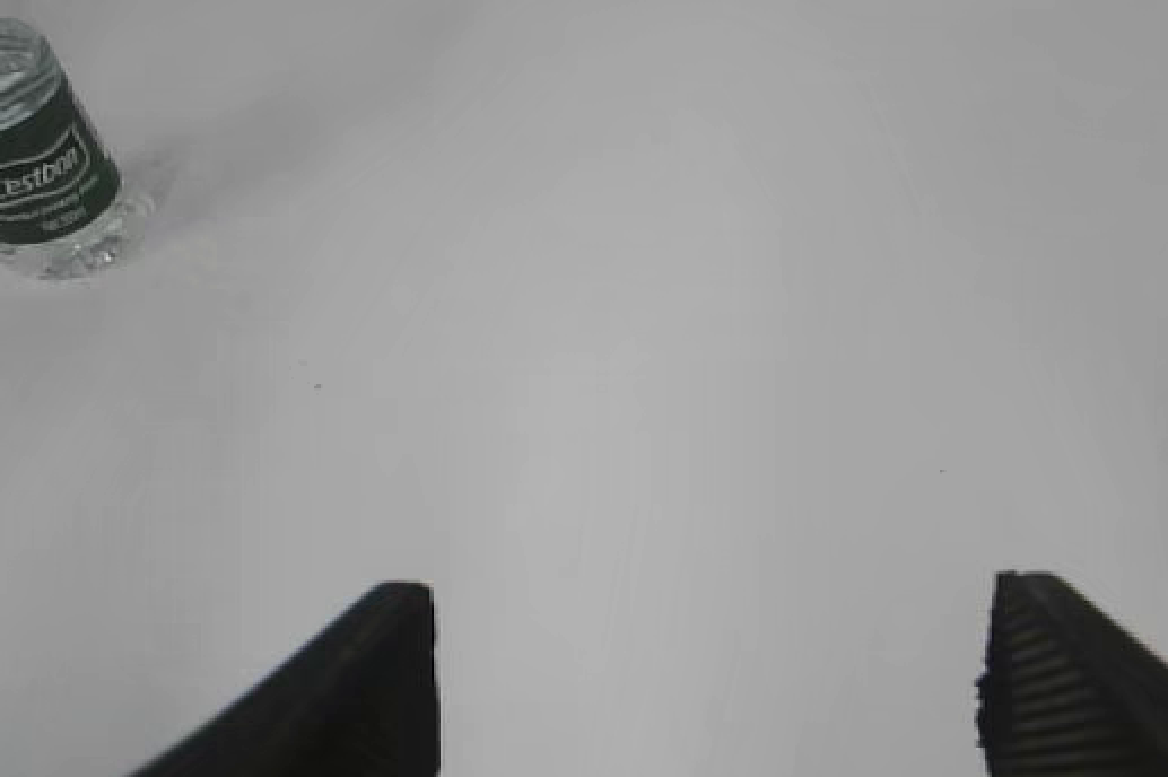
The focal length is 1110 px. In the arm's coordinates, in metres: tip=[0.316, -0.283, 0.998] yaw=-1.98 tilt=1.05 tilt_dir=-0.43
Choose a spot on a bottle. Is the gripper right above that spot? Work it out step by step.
Bottle: at (73, 215)
Where the gripper would land: below the picture
Offset right in the picture ≈ -0.243 m
Offset up in the picture ≈ 0.284 m
Picture right, in the arm's axes = (cos(yaw), sin(yaw)) = (cos(-1.98), sin(-1.98)) = (-0.398, -0.917)
Picture up, in the arm's axes = (-sin(yaw), cos(yaw)) = (0.917, -0.398)
Move = offset right × picture right + offset up × picture up = -0.243 × (-0.398, -0.917) + 0.284 × (0.917, -0.398) = (0.357, 0.110) m
Goal = tip + move = (0.316, -0.283) + (0.357, 0.110) = (0.673, -0.173) m
Length of the move = √(0.357² + 0.110²) = 0.374 m
Lined up (within 0.02 m)? 0.374 ≥ 0.02, so no
